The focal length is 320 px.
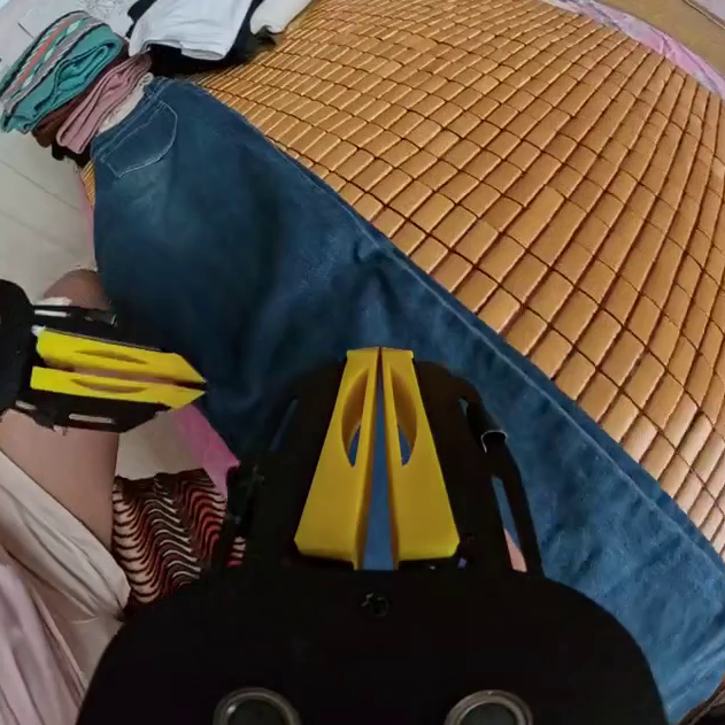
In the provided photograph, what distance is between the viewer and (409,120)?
274 mm

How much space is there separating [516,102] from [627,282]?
0.23m

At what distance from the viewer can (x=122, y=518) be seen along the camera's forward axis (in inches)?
11.44

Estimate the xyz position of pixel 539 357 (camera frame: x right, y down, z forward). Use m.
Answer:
(0.126, -0.003, 0.208)

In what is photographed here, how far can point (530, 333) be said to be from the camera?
21.3cm

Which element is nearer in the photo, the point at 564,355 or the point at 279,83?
the point at 564,355

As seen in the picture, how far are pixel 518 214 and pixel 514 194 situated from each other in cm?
2.1

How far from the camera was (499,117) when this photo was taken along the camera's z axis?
256 millimetres

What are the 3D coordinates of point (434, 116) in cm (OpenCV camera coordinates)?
(7.3, -25.4, 27.0)

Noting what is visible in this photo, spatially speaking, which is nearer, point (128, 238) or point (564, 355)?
point (564, 355)

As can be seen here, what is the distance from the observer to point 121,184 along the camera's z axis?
305mm

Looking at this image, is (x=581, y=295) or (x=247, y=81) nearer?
(x=581, y=295)

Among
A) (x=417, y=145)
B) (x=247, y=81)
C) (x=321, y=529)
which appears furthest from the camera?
(x=247, y=81)

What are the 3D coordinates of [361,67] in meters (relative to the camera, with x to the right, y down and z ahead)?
(-0.006, -0.377, 0.309)

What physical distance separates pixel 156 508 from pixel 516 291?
457 millimetres

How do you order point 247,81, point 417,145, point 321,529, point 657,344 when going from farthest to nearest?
point 247,81 → point 417,145 → point 657,344 → point 321,529

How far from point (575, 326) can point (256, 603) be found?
0.24m

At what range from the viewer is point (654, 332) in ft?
0.61

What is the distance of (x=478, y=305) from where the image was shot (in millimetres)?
226

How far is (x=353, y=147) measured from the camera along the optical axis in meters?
0.28

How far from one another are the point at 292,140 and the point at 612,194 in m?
0.33

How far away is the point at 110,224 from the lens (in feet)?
0.97

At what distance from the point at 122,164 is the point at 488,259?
1.538ft
